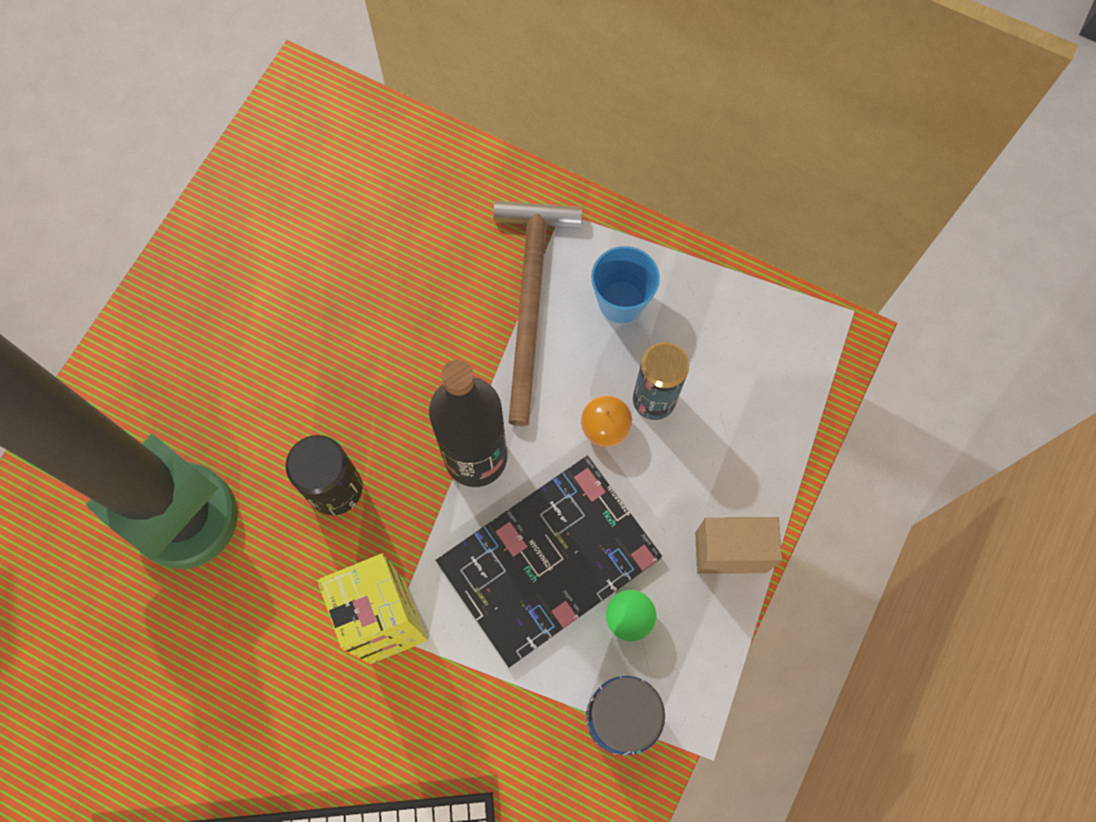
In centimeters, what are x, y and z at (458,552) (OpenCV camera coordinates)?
(-10.2, 16.2, 128.6)

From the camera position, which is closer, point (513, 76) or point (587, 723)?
point (587, 723)

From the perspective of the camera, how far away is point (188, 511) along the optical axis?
46.69 inches

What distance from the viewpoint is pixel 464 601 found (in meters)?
1.270

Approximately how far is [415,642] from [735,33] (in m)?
0.810

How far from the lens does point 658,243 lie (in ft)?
4.655

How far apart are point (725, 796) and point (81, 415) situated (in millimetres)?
1367

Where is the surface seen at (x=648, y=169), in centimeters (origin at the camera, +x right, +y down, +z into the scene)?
(15.5, -37.4, 173.0)

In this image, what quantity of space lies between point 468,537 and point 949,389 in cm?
121.9

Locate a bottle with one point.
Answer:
[468, 426]

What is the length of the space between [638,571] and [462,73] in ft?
2.885

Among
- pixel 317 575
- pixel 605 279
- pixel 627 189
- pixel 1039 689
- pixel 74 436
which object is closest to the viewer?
pixel 74 436

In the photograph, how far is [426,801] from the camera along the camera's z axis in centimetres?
120.9

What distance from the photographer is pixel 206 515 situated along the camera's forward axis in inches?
50.15

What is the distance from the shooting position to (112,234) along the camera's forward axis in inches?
87.53

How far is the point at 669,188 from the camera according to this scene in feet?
5.746

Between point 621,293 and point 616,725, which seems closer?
point 616,725

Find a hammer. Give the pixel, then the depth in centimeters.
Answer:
[531,290], 137.0 centimeters

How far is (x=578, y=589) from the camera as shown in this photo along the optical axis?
127.4cm
